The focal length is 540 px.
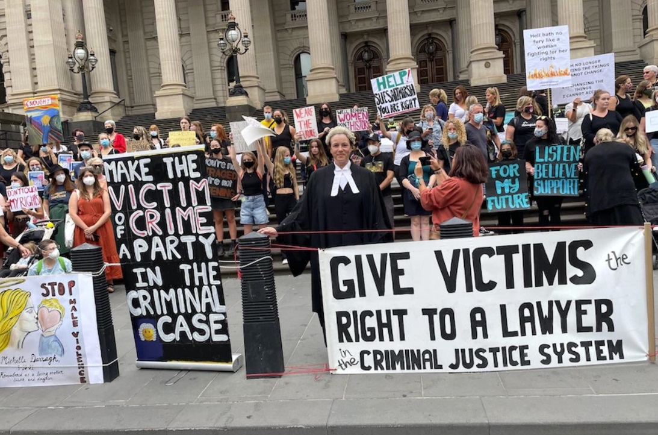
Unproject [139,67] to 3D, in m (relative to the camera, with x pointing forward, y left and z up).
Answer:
(34.41, 12.00, 9.50)

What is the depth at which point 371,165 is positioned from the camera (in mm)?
8586

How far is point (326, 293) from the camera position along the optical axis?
4785mm

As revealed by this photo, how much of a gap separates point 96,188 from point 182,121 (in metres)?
3.40

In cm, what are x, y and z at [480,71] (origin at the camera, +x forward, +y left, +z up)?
(2386, -668, 640)

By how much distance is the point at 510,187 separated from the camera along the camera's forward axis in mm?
8680

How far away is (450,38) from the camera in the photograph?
1265 inches

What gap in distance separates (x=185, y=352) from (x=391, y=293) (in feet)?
6.86

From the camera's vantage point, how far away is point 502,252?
4.52 metres

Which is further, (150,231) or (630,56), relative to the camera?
(630,56)

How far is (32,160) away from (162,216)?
7662 millimetres

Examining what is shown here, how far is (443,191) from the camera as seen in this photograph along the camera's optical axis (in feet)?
18.2

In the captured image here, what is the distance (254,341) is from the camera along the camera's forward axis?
4.92 meters

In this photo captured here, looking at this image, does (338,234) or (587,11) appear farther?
(587,11)

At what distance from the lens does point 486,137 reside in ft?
29.4

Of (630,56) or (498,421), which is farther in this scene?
(630,56)

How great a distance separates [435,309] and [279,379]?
1544 mm

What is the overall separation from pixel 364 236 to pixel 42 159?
34.7 feet

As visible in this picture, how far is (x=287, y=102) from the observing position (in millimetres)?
27375

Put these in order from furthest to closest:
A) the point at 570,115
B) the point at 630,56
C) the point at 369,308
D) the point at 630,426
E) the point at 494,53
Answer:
the point at 630,56 → the point at 494,53 → the point at 570,115 → the point at 369,308 → the point at 630,426

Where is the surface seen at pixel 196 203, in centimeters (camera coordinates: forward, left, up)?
(492, 120, 12)

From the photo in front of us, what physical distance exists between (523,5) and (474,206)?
29.4 meters

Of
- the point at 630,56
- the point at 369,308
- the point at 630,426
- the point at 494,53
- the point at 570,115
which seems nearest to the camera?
the point at 630,426
